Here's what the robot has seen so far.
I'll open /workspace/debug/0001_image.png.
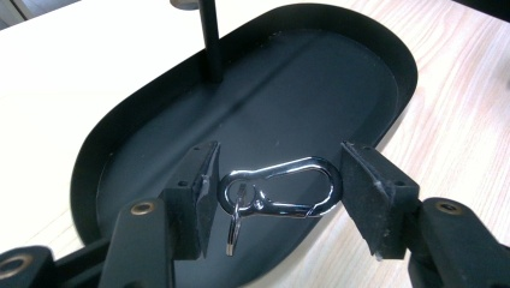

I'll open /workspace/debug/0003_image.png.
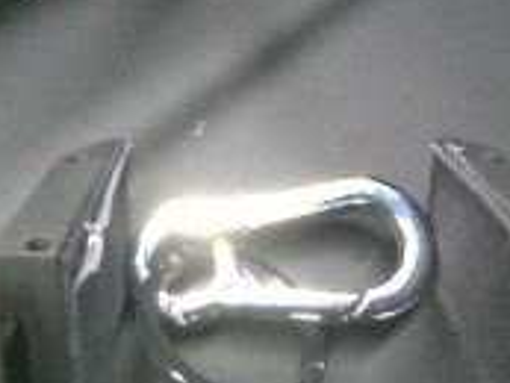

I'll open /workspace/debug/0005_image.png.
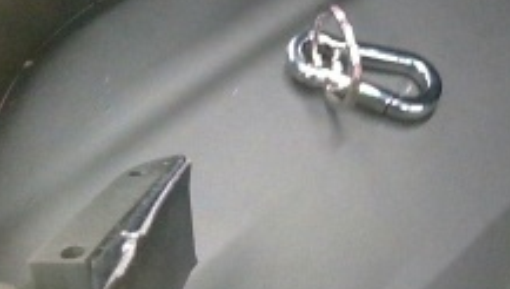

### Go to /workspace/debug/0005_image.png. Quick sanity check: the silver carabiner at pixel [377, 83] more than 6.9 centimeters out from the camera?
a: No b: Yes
b: Yes

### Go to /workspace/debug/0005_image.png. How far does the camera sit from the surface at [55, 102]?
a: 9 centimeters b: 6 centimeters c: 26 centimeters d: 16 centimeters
d: 16 centimeters

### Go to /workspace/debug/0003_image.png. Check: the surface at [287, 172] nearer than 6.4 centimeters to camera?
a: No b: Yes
a: No

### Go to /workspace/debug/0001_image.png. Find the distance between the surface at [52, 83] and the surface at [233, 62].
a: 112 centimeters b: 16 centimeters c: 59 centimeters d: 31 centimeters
b: 16 centimeters

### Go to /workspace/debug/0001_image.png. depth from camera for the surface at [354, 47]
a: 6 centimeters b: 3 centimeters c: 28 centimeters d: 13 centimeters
c: 28 centimeters

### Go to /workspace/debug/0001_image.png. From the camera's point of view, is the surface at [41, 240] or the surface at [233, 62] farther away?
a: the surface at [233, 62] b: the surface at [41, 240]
a: the surface at [233, 62]

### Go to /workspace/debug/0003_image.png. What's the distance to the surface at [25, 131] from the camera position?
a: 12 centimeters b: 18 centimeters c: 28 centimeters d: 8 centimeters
a: 12 centimeters

